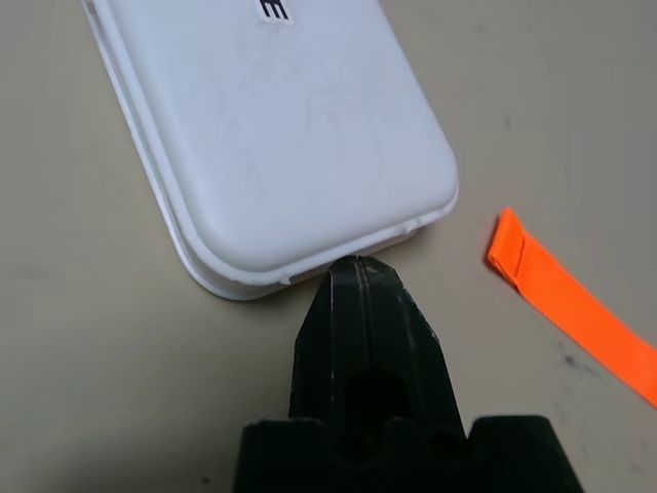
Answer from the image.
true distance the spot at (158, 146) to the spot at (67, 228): 3.2 cm
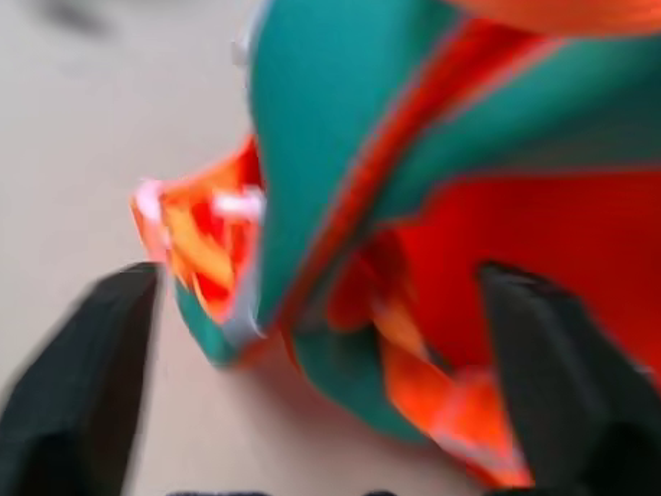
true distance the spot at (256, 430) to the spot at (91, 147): 19.2 cm
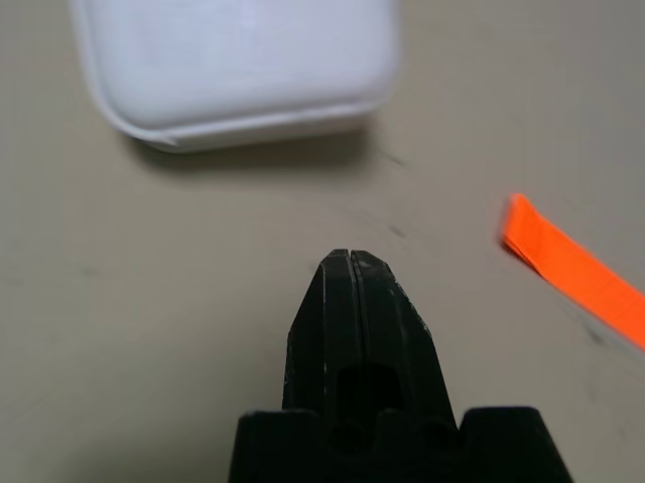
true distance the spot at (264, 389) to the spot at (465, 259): 8.8 cm
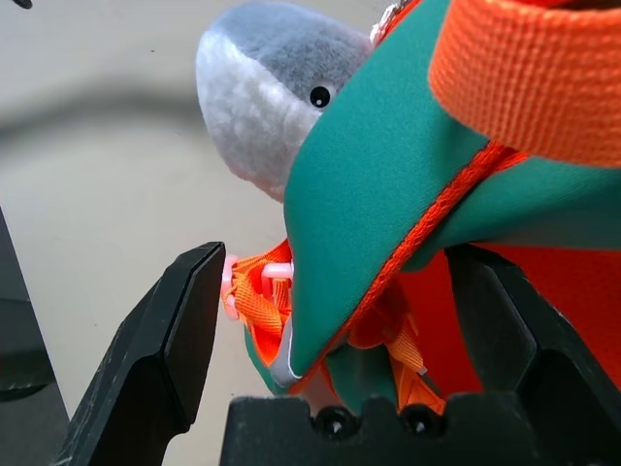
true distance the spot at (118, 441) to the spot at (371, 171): 7.5 cm
